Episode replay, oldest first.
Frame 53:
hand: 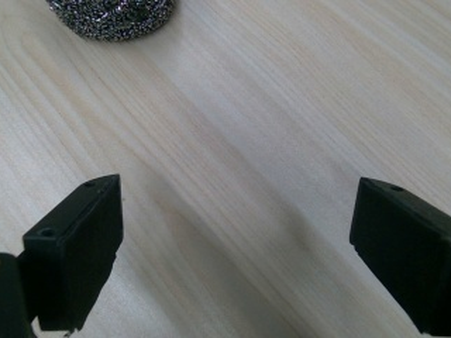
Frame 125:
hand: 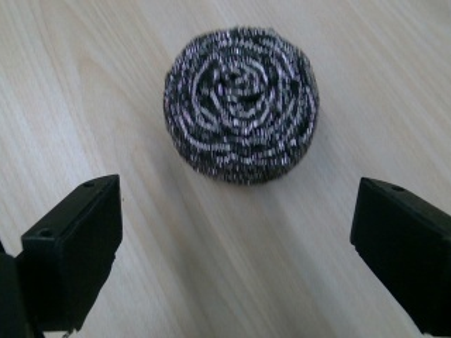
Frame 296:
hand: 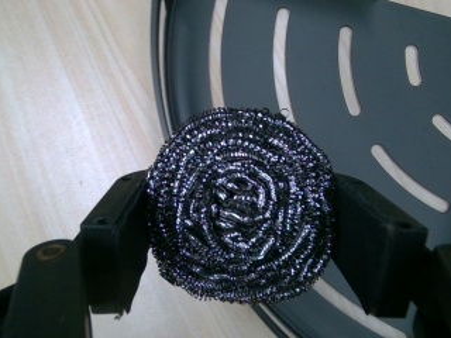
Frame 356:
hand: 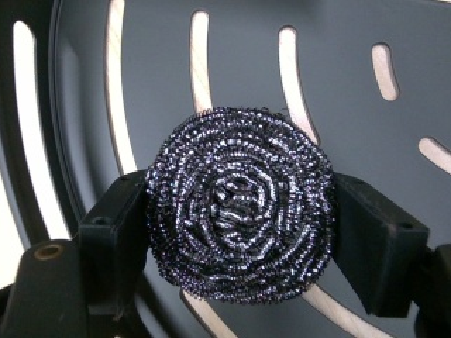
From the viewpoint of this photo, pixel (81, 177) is 13.8 cm away.
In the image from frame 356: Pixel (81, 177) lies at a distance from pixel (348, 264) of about 11.6 cm.
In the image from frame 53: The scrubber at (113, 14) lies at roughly 12.3 cm from the camera.
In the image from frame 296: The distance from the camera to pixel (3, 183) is 19.0 cm.
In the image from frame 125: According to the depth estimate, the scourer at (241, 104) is 10.5 cm from the camera.
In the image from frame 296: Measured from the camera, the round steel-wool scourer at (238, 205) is 7.0 cm away.
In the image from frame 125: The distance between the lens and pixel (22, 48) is 14.2 cm.
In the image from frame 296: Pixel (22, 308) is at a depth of 4.6 cm.
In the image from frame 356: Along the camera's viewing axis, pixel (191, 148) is 7.5 cm out.
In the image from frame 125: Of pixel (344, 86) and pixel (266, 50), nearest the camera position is pixel (266, 50).
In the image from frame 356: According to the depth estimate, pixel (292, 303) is 13.7 cm from the camera.
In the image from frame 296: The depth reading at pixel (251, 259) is 7.1 cm.
